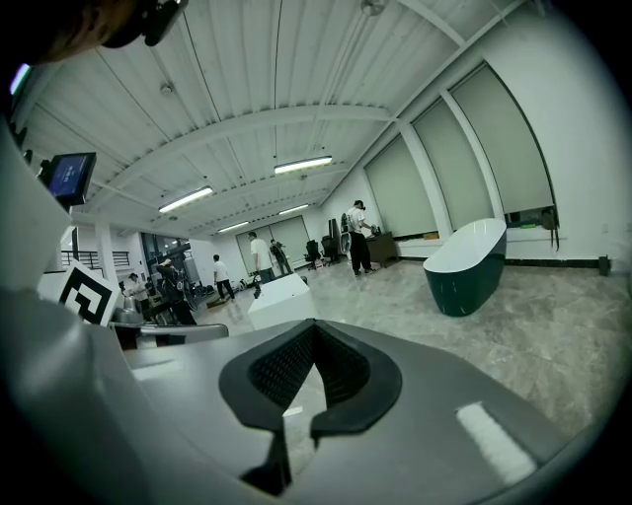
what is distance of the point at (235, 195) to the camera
3.15 metres

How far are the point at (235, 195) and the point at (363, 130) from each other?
3.14 metres

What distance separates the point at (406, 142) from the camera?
2.13 metres

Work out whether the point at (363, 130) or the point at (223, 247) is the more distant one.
the point at (223, 247)

